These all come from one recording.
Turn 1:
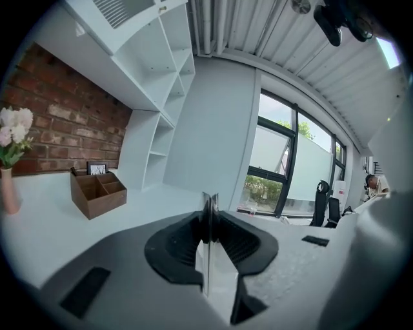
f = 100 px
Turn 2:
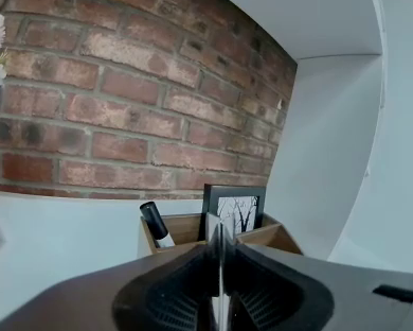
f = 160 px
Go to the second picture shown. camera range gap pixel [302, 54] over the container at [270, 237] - 0.13 m
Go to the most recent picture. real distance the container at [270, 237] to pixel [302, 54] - 0.47 m
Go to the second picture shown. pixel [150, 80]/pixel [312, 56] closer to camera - Pixel [150, 80]
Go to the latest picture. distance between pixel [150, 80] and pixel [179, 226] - 0.27 m
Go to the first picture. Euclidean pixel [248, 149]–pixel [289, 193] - 1.30 m
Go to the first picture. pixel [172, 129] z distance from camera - 0.80 m
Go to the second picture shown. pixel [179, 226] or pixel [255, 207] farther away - Pixel [255, 207]
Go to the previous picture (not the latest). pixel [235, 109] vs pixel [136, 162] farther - Pixel [235, 109]
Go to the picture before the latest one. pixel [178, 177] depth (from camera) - 1.08 m
